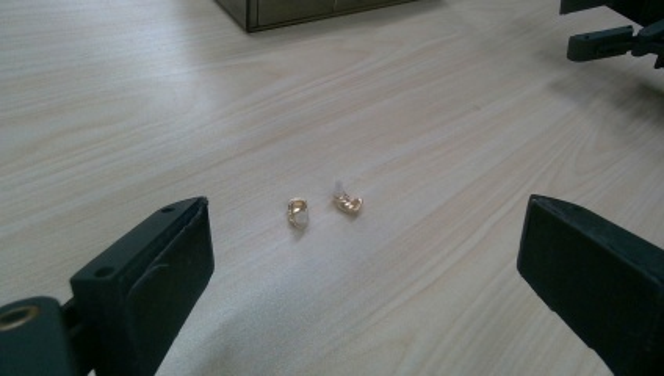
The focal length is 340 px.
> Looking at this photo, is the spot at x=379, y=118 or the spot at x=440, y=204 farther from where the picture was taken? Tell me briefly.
The spot at x=379, y=118.
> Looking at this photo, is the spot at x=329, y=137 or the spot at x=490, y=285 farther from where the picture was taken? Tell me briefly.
The spot at x=329, y=137.
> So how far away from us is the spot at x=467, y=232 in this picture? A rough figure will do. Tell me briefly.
183 mm from the camera.
